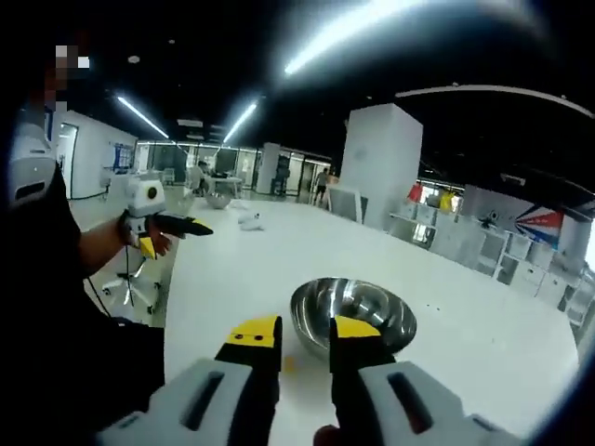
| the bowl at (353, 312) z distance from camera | 0.31 m |
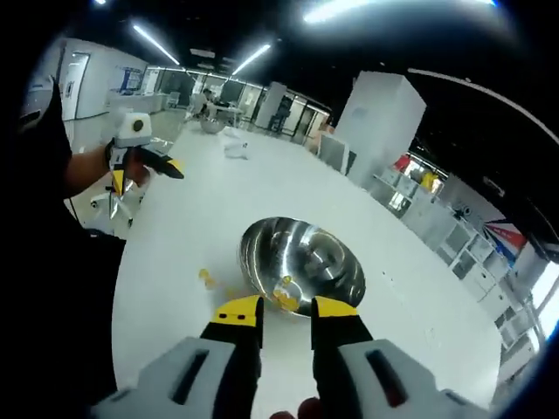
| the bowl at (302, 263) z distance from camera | 0.31 m |
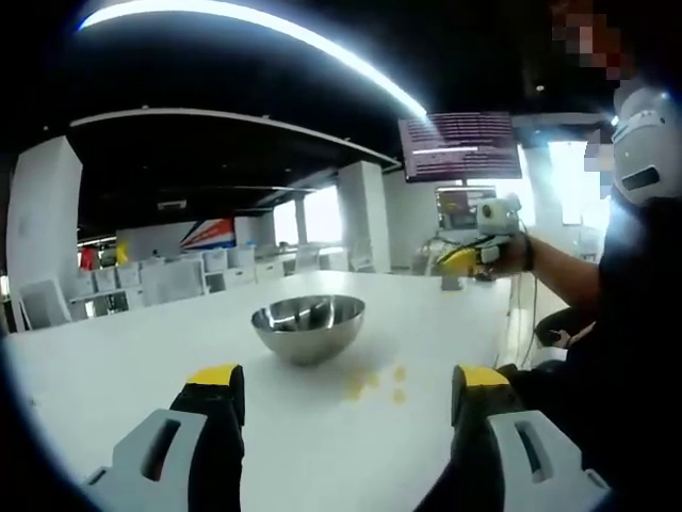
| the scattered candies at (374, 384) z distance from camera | 0.28 m |
